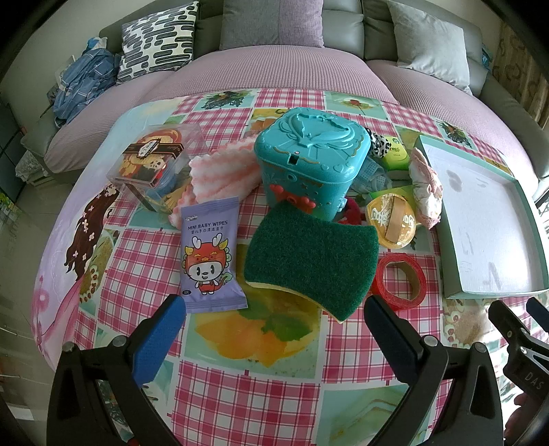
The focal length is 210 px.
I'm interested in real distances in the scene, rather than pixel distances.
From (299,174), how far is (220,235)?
0.090 meters

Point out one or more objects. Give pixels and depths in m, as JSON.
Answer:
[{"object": "round yellow packet", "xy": [393, 219], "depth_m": 0.159}, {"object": "pale pink scrunchie", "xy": [427, 187], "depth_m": 0.155}, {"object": "red tape roll", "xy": [399, 280], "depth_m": 0.173}, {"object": "teal plastic box", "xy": [310, 154], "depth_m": 0.133}, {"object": "baby wipes pack", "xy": [211, 254], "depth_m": 0.176}, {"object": "green-topped yellow sponge", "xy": [310, 264], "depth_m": 0.148}]

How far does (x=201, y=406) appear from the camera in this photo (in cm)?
12.9

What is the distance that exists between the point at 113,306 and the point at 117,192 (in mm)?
169

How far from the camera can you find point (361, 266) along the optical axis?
0.139 metres

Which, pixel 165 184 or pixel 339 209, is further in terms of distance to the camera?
pixel 165 184

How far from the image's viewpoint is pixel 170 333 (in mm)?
85

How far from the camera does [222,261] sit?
171 millimetres

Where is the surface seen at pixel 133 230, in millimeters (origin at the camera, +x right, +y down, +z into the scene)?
(-171, -7, 216)

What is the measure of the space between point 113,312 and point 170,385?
3.98 inches

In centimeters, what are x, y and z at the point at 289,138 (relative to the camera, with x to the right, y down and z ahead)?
(1.2, -7.2, 14.3)

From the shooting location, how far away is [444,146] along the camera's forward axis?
0.734 feet

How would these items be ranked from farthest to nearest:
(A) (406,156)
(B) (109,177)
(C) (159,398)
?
(A) (406,156) > (B) (109,177) > (C) (159,398)

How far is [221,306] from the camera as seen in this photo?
0.542 ft

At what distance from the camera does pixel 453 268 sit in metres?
0.147

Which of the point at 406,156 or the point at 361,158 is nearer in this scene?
the point at 361,158

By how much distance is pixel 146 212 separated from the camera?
22.8 cm

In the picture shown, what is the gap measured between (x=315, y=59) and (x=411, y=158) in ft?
1.714
